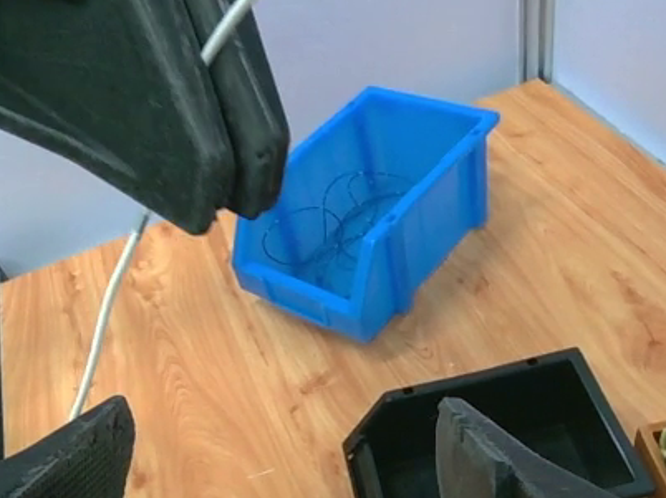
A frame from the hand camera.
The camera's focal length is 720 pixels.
1. Is the blue bin small enough across to fit a 8.6 centimeters opening? Return a boolean.
false
2. Compute the real length of the blue bin. (Unit: cm) Digits only.
25.6
3. How far away from the viewer does the blue bin sit, in cm? Digits only.
75.0
